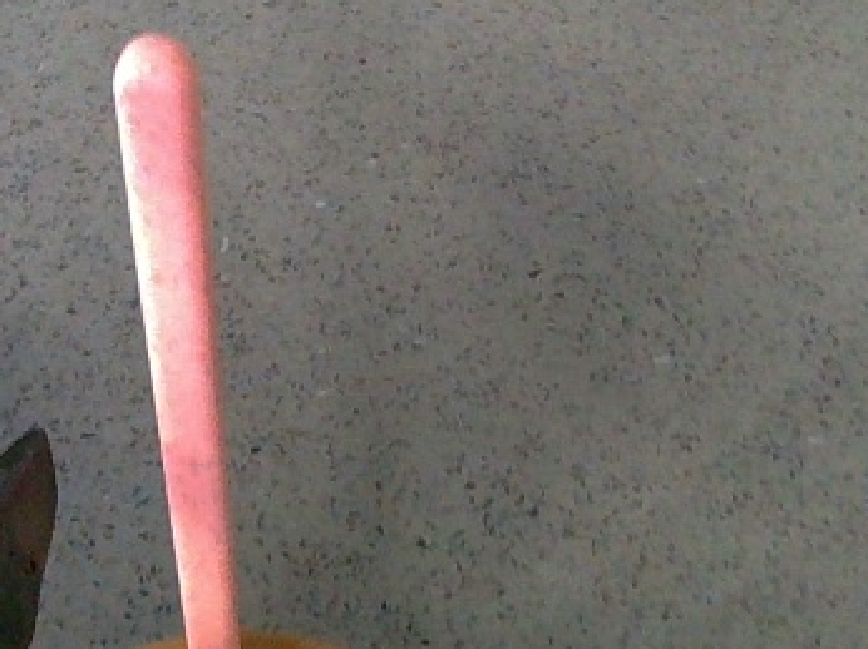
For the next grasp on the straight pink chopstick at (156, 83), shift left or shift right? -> Left.
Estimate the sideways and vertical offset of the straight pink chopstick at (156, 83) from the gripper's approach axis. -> Move 26 mm to the left and 36 mm up.
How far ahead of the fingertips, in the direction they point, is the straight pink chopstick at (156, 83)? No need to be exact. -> About 1 centimetre.
